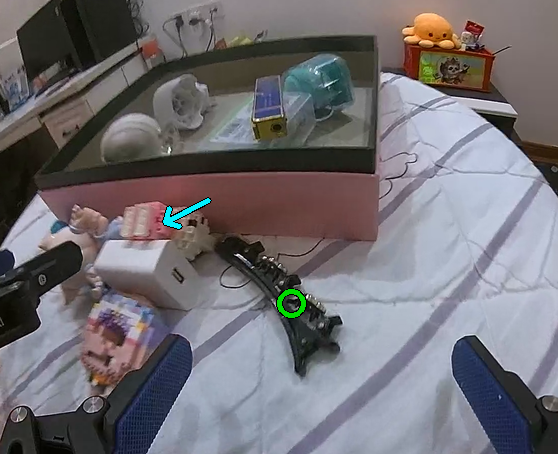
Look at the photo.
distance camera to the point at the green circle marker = 14.0 cm
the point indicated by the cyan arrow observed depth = 15.3 cm
